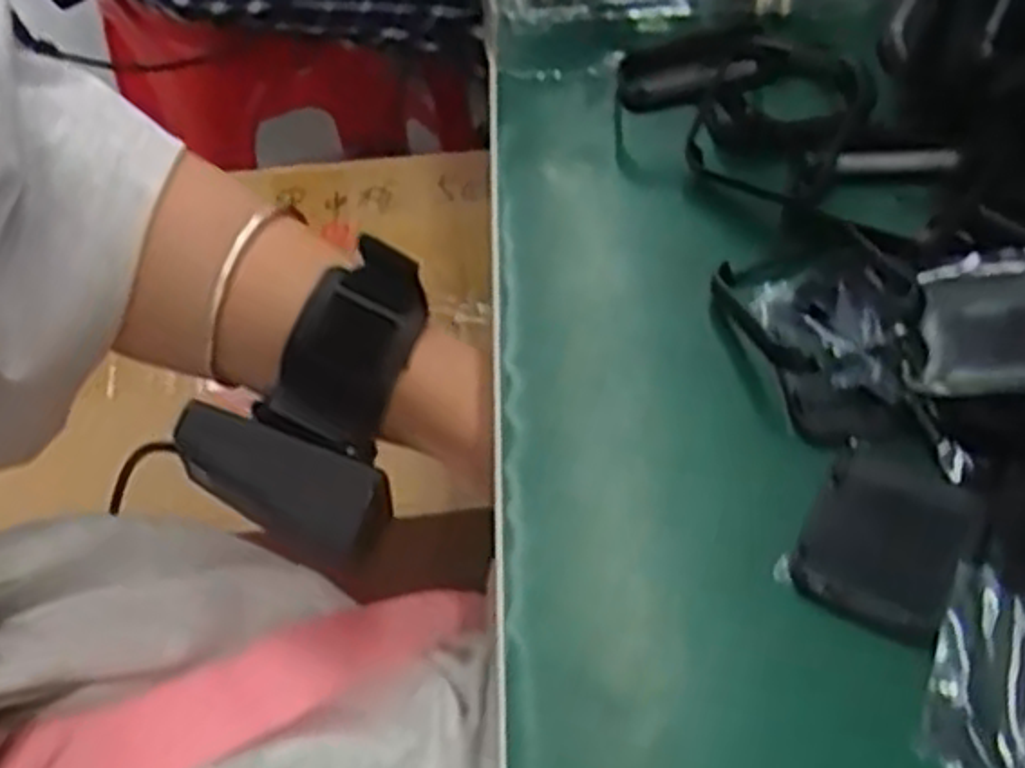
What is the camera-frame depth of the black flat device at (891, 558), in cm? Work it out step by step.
Edges: (925, 454), (839, 614)
True span parallel to the image plane ≈ 3.6 cm
Apparent span = √((925 - 839)² + (614 - 454)²) = 182 px
Focal length ≈ 1060 px
Depth = focal length · true span / apparent span = 1060 · 3.6 / 182 = 21.0 cm
